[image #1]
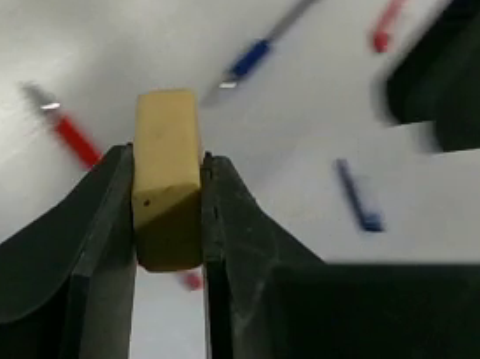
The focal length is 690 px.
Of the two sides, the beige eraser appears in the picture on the left.
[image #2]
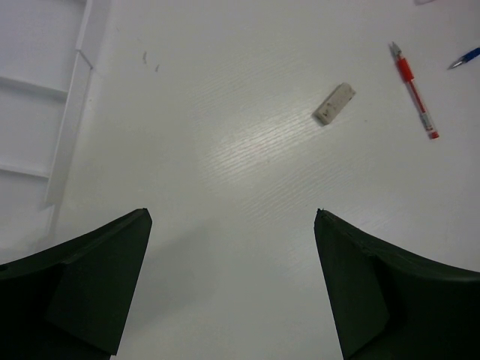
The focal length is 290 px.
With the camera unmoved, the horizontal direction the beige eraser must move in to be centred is left.
